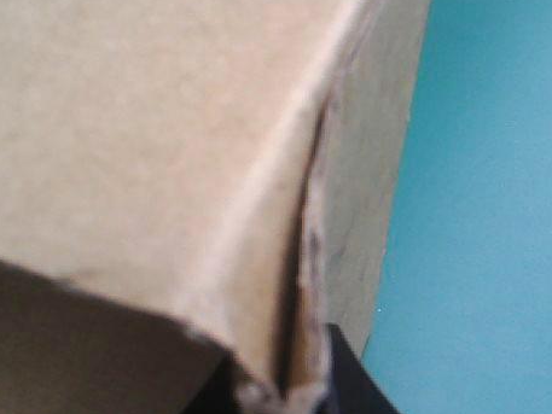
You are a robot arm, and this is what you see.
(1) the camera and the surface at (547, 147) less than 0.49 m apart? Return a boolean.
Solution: True
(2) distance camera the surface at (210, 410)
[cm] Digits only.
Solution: 8.4
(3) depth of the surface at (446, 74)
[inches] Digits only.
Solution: 12.8
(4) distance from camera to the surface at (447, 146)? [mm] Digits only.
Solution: 300
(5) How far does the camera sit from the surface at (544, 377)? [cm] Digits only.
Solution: 23.8
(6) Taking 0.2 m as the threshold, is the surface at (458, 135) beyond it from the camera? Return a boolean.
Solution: True
